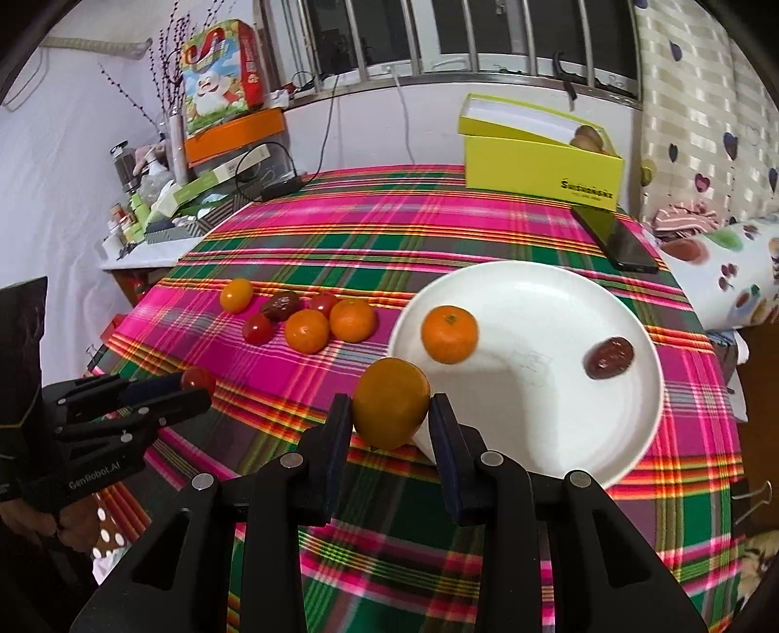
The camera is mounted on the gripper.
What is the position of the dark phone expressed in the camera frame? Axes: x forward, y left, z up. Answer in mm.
270, -284, 93
